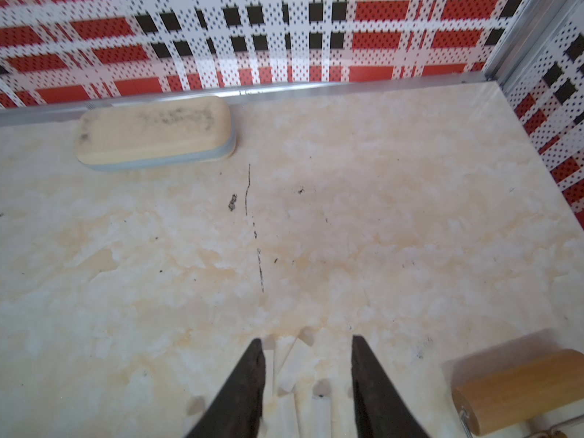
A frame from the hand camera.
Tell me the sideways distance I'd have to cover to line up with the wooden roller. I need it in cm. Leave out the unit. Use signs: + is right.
+14.9
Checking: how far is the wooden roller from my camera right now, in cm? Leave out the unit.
18.1
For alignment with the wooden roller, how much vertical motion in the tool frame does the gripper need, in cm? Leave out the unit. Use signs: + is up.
-10.5
